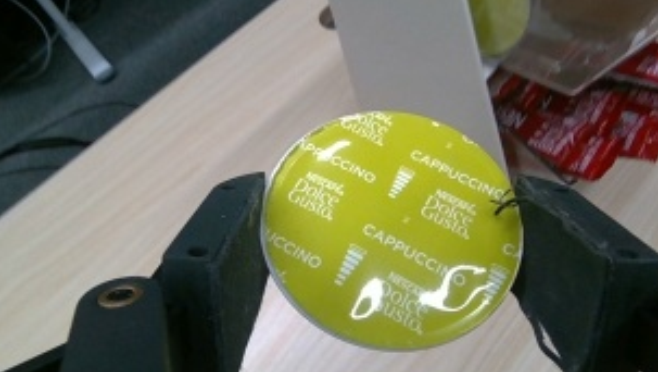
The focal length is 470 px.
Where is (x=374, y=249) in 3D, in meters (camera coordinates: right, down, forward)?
(0.009, 0.013, 0.094)

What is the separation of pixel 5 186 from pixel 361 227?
1.599m

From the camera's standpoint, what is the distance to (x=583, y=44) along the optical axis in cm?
16.5

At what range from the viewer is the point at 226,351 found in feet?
0.245

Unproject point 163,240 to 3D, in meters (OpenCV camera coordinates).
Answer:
(-0.124, 0.041, 0.361)

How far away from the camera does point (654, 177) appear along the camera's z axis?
0.960 ft

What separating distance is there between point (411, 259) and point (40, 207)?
0.416 metres

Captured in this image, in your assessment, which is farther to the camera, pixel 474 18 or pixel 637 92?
pixel 637 92

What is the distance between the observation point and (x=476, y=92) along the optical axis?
209 millimetres

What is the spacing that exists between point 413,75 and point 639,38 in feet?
0.345

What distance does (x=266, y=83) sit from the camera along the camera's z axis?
435 millimetres

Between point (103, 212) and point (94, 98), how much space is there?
1.298m

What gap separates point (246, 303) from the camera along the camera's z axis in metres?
0.086

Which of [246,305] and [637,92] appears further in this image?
[637,92]

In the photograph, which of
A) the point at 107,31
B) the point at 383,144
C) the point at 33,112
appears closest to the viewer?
the point at 383,144

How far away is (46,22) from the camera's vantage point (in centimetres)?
173.3

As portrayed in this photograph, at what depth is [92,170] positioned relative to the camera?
42.5 centimetres
